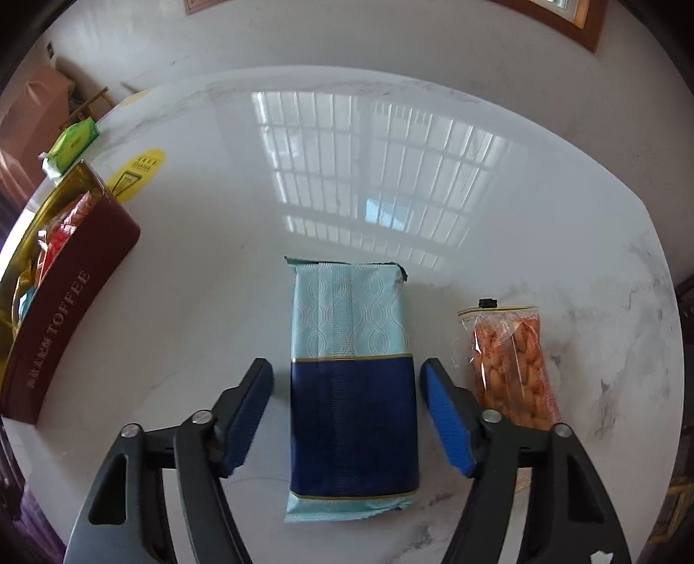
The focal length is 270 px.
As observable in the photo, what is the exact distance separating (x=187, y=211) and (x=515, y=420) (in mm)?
242

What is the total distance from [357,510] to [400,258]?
5.08 inches

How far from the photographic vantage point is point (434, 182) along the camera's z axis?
0.179 meters

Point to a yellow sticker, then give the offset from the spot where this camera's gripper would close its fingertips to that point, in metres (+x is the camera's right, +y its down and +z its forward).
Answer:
(136,173), offset (-0.232, -0.171, 0.075)

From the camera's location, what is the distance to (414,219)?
16.3 centimetres

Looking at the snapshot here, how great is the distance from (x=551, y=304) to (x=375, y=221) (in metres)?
0.129

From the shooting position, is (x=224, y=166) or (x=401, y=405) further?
(x=224, y=166)

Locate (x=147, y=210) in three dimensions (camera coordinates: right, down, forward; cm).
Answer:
(-17.1, -7.3, 17.5)

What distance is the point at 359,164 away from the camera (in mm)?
187

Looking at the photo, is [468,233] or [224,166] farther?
[224,166]

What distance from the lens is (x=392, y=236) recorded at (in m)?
0.157

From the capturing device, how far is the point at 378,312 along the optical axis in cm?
11.4

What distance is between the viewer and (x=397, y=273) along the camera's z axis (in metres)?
0.122

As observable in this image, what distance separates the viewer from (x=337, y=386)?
0.100 metres

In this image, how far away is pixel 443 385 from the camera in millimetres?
90

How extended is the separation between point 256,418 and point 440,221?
153 mm

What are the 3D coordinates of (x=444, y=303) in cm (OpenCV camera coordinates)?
(5.3, 0.4, 13.8)

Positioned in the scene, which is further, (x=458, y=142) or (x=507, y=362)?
(x=458, y=142)
